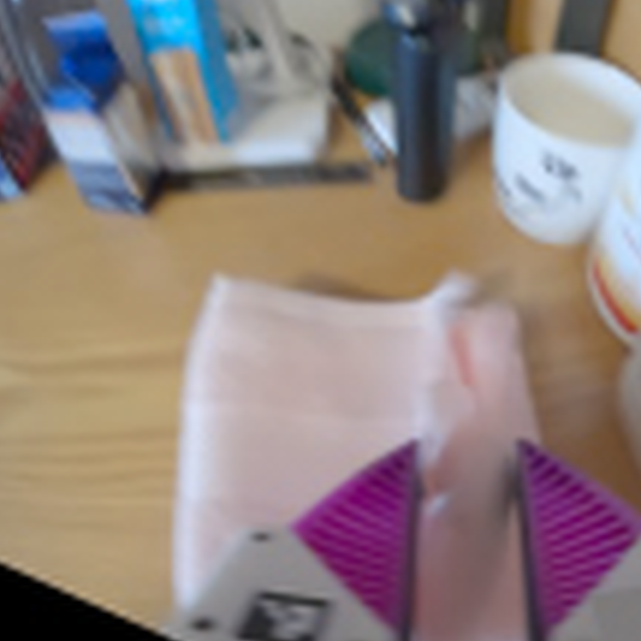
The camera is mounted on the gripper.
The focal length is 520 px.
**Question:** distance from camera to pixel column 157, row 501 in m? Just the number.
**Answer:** 0.260

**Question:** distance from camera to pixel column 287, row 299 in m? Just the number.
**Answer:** 0.256

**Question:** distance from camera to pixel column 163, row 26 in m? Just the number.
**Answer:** 0.288

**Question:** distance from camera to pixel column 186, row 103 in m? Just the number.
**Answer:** 0.340

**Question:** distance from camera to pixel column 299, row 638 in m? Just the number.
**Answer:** 0.079

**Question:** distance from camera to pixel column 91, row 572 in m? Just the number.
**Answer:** 0.244

